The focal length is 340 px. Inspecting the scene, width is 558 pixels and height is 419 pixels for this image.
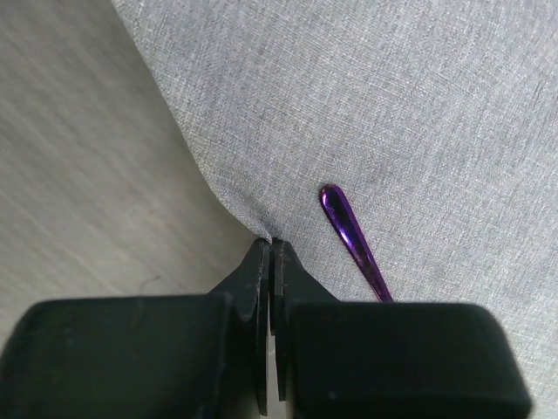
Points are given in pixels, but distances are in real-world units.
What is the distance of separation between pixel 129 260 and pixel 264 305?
8.7 centimetres

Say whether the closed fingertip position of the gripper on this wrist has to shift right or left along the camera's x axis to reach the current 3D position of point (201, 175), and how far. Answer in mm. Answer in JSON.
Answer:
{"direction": "left", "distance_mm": 29}

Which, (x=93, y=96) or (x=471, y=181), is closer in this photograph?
(x=93, y=96)

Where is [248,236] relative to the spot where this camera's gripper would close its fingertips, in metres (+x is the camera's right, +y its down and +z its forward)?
(-0.011, -0.006, 0.000)

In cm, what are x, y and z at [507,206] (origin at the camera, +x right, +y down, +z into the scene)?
(11.4, -0.1, 16.9)

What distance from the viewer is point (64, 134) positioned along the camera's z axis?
0.127 m

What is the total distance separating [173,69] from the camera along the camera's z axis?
5.06 inches

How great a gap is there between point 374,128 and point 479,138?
5.2 centimetres

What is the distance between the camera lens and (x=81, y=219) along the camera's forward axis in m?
0.135

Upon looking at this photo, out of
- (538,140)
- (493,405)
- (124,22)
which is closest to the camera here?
(493,405)

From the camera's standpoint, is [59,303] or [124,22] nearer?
[59,303]

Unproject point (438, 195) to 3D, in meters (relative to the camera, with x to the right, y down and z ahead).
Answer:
(0.075, -0.007, 0.161)

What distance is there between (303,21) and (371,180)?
2.83 inches

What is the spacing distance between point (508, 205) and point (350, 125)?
0.306ft

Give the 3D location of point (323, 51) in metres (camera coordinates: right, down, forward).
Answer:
(0.017, -0.064, 0.139)

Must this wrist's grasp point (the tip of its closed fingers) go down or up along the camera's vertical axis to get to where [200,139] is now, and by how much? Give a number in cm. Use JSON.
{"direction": "up", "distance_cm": 4.6}

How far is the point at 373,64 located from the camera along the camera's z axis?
14.3 cm

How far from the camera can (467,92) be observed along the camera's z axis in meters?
0.152

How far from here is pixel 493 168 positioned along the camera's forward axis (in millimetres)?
163

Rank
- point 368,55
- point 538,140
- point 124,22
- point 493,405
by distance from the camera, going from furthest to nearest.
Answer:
point 538,140, point 368,55, point 124,22, point 493,405

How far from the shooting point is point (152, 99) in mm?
130

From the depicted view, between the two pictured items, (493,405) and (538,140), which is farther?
(538,140)

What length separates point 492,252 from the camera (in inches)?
6.84

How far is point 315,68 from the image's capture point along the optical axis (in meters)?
0.140

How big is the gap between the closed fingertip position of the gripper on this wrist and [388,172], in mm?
63

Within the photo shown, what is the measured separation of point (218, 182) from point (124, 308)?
0.109 m
